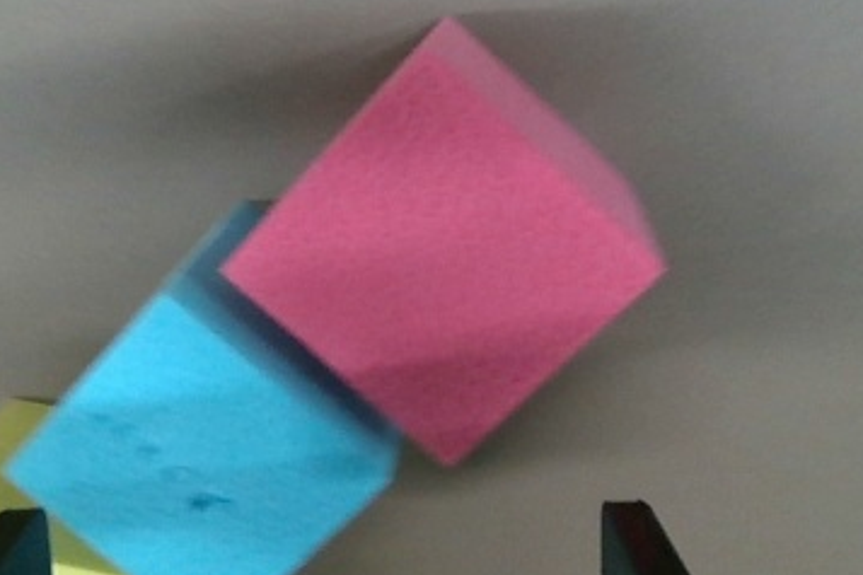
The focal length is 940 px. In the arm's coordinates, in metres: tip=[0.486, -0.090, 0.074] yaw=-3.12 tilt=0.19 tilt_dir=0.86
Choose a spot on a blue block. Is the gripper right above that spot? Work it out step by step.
Blue block: pixel (209, 455)
Where the gripper would land: (348, 450)
Offset right in the image: about -0.028 m
Offset up in the image: about -0.002 m
Image right, in the arm's axes = (cos(yaw), sin(yaw)) = (cos(-3.12), sin(-3.12)) = (-1.000, -0.022)
Image up, in the arm's axes = (-sin(yaw), cos(yaw)) = (0.022, -1.000)
Move = offset right * image right + offset up * image up = -0.028 * (-1.000, -0.022) + (-0.002) * (0.022, -1.000) = (0.028, 0.003) m
Target = tip + move = (0.486, -0.090) + (0.028, 0.003) = (0.514, -0.087) m
Length of the move = sqrt(0.028^2 + 0.003^2) = 0.028 m
Lined up (within 0.02 m)? 0.028 >= 0.02, so no
